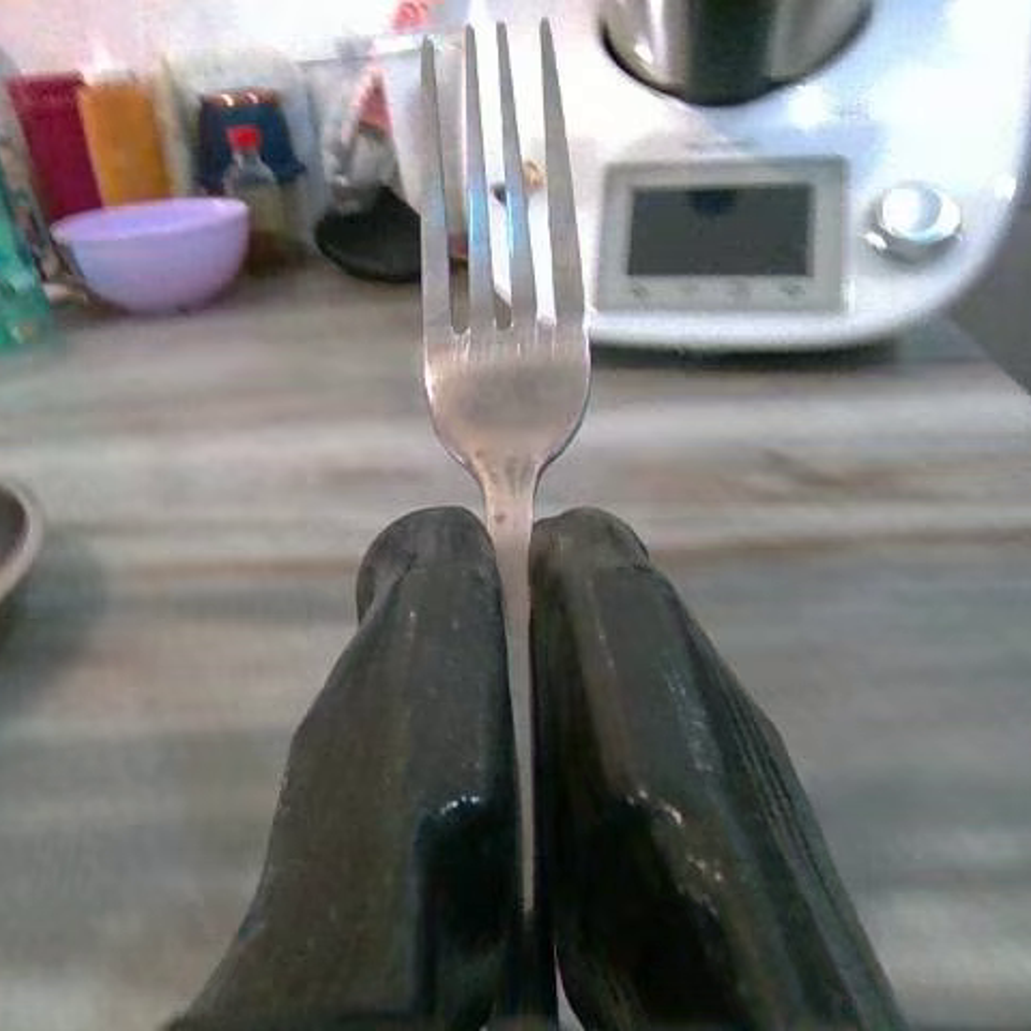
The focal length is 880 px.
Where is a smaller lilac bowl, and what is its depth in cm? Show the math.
Location: (194, 245)
Opposite edges: (77, 268), (245, 244)
Size in the image = sqrt((245 - 77)^2 + (268 - 244)^2) = 170 px
Real size ≈ 11.4 cm
Distance from the camera = focal length * real size / size in the image = 880 * 11.4 / 170 = 59.0 cm
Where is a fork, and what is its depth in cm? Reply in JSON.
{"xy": [503, 385], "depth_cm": 12.4}
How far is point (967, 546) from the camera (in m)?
0.28
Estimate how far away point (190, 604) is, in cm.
28.6
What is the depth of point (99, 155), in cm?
67.0
